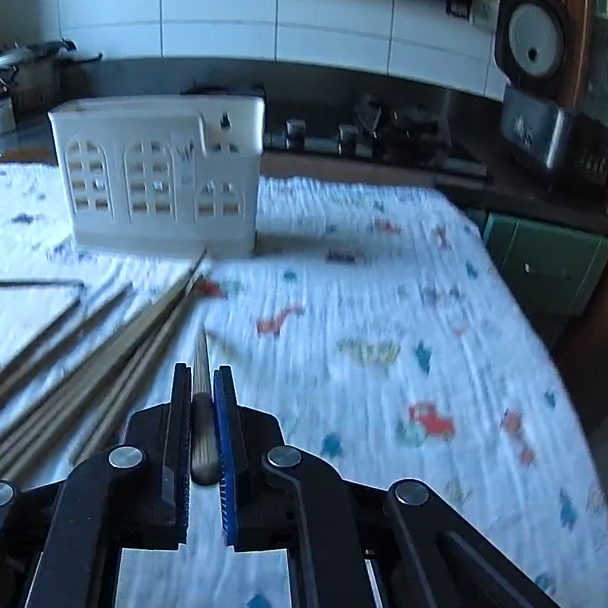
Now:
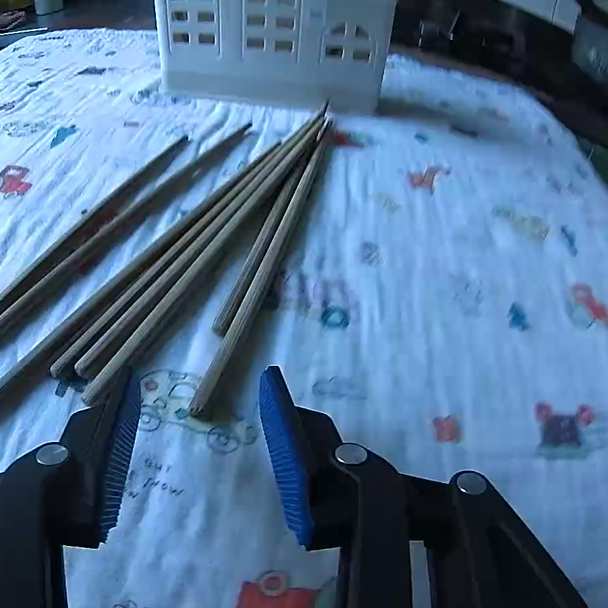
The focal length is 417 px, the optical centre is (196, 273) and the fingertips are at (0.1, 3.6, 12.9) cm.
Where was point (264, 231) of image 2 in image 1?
[116, 388]
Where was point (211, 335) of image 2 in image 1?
[68, 465]
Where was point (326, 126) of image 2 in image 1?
[197, 280]
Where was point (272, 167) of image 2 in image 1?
[136, 328]
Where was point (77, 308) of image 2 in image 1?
out of view
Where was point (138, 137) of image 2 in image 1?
[44, 298]
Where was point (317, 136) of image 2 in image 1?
[185, 292]
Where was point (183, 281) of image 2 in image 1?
[53, 426]
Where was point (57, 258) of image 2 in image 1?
out of view
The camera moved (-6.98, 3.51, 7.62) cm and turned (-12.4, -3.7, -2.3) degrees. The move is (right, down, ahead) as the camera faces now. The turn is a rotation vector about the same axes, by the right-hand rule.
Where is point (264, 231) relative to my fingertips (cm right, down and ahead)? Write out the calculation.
In image 1: (116, 388)
Lens distortion: small
Without the rotation = (116, 388) rotated by (12.4, 3.7, 2.3) degrees = (143, 292)
Parallax in x = 143 - 264 = -121 px
Pixels from centre = 143 - 196 = -53 px
Depth = (focal length * move right - pixels from centre * move ahead) / parallax = (417 * (-6.98) - (-53) * 7.62) / (-121) = (-2910.66 - (-403.86)) / (-121) = -2506.8 / (-121) = 20.7 cm
Right of the camera = (x - centre x) * depth / focal length = (264 - 196) * 20.7 / 417 = 3.4 cm
Down from the camera = (y - centre y) * depth / focal length = (231 - 273) * 20.7 / 417 = -2.1 cm
Offset = (right, down, depth) - fingertips = (3.4, -2.1, 20.7) - (0.1, 3.6, 12.9) = (3.3, -5.7, 7.8) cm
Would the fingertips close on that exact spot? no
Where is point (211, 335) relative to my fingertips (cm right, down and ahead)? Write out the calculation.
In image 1: (68, 465)
Lens distortion: too large to triangulate
Depth ≈ 16.7 cm
Right of the camera = (x - centre x) * depth / focal length = (211 - 196) * 16.7 / 417 = 0.6 cm
Down from the camera = (y - centre y) * depth / focal length = (335 - 273) * 16.7 / 417 = 2.5 cm
Offset = (right, down, depth) - fingertips = (0.6, 2.5, 16.7) - (0.1, 3.6, 12.9) = (0.5, -1.1, 3.8) cm
Would the fingertips close on that exact spot? no
